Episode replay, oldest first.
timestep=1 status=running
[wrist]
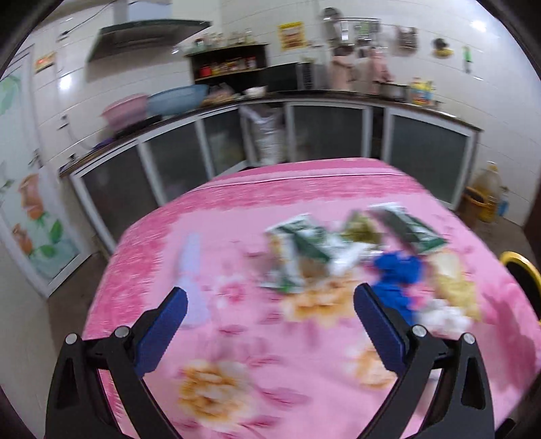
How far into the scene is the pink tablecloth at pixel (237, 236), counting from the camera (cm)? 38.9
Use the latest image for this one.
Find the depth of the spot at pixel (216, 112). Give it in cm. 137.5
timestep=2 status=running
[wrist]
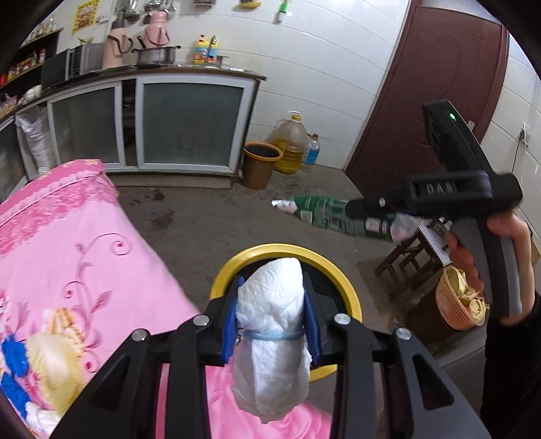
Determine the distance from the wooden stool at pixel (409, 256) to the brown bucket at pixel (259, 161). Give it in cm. 114.3
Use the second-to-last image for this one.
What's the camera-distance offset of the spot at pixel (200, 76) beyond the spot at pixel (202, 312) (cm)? 132.0
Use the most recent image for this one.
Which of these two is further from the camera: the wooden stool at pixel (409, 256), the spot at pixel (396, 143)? spot at pixel (396, 143)
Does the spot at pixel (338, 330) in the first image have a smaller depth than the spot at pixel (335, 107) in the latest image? yes
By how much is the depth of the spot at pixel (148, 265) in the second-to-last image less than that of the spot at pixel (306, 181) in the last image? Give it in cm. 134.2
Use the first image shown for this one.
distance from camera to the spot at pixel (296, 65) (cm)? 119.2
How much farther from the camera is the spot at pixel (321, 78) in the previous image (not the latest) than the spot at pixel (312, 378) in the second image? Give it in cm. 107.4
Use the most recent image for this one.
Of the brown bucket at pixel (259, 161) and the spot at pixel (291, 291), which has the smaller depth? spot at pixel (291, 291)
